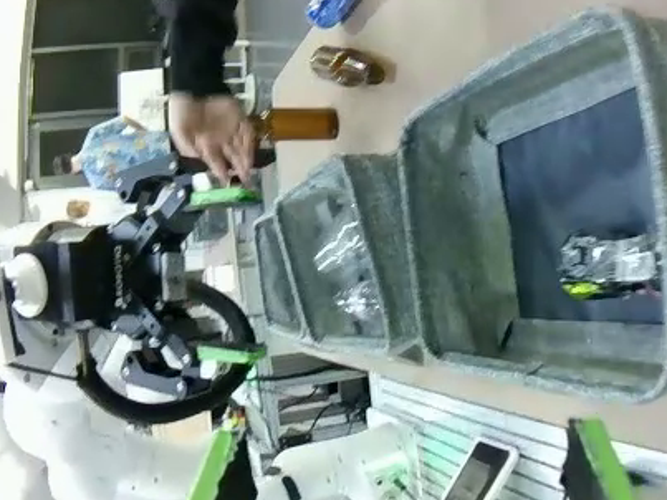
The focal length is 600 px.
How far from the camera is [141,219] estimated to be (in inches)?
15.27

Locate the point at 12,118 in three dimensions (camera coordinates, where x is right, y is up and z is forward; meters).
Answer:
(-3.333, 1.352, 5.450)

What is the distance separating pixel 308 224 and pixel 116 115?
5.625m

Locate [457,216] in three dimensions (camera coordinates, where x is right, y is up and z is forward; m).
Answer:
(0.116, 0.032, 0.550)

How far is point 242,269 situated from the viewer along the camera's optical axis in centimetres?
244.6

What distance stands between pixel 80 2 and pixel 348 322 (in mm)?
6050

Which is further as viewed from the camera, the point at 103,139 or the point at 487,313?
the point at 103,139

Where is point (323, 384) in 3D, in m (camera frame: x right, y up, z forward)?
(-0.052, -0.629, 2.741)

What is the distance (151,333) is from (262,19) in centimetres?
491.1

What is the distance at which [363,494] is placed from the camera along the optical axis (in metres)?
1.098

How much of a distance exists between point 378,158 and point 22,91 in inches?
237.48

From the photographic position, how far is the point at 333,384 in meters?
2.787

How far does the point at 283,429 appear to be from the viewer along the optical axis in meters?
2.567

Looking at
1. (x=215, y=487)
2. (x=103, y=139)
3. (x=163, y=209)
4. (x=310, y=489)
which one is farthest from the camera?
(x=103, y=139)

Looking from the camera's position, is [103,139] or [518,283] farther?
[103,139]

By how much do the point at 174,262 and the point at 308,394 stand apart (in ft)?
7.810

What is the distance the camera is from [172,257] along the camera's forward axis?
382 millimetres

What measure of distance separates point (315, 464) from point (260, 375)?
1.418 metres

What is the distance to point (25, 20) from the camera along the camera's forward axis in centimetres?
526.9

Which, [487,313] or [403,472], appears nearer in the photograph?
[487,313]

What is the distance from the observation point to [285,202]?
0.857 metres

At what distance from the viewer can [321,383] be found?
8.823 ft

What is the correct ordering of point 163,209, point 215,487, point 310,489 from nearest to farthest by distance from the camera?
1. point 215,487
2. point 163,209
3. point 310,489
